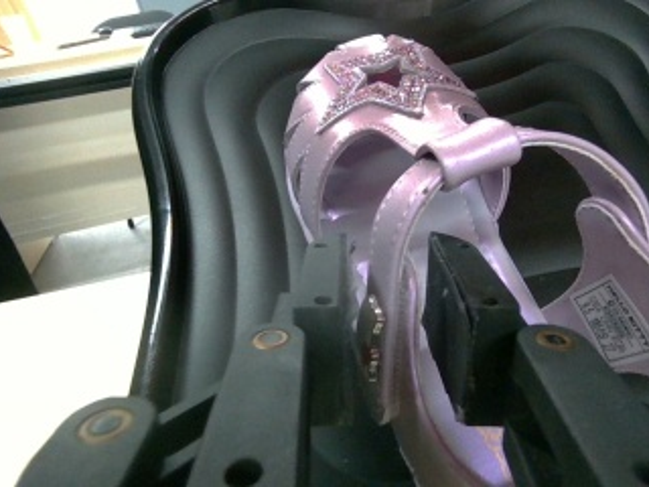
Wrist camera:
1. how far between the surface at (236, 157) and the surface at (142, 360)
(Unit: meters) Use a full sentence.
The actual distance between the surface at (236, 157) and the surface at (142, 360) is close to 0.089 meters.
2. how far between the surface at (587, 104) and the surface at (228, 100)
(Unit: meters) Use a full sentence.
The actual distance between the surface at (587, 104) and the surface at (228, 100) is close to 0.164 meters.
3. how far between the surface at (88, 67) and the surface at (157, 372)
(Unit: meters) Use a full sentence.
The actual distance between the surface at (88, 67) and the surface at (157, 372) is close to 1.165 meters.
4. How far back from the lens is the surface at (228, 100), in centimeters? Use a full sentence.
The estimated depth of the surface at (228, 100) from the camera is 20.3 centimeters.
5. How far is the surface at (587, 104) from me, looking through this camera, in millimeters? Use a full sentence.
Looking through the camera, the surface at (587, 104) is about 195 millimeters away.
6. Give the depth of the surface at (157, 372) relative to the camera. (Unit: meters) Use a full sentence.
Seen from the camera, the surface at (157, 372) lies at a depth of 0.142 meters.
